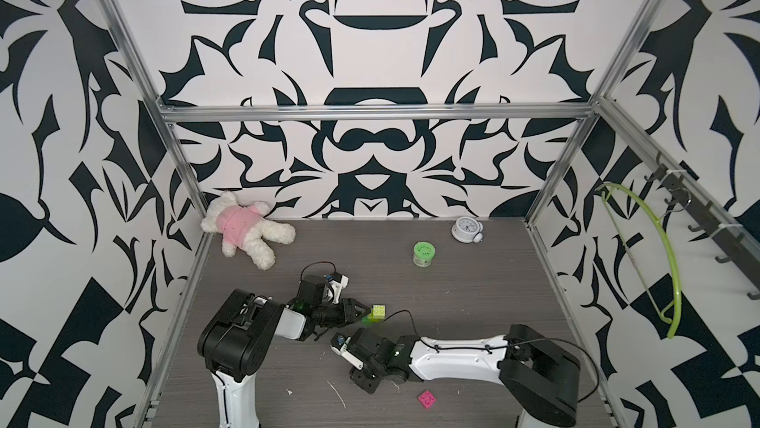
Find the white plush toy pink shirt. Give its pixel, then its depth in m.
(240, 226), 1.080 m
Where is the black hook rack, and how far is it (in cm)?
(673, 181), 69.5 cm
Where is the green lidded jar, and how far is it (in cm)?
(424, 251), 108.0 cm
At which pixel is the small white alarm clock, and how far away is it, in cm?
(468, 229), 115.6 cm
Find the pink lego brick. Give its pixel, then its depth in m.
(426, 399), 0.821 m
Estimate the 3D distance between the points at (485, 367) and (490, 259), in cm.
69.7
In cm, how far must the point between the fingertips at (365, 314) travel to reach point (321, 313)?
16.0
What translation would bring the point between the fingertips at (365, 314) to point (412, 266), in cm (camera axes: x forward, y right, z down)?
14.2, 15.6, -13.1
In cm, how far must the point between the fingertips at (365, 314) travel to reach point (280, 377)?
28.1
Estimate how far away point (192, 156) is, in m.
1.073
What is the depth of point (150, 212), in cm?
93.7
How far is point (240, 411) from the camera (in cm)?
59.1
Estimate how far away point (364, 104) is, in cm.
95.1
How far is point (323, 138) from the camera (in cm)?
103.6
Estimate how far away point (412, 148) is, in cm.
106.4
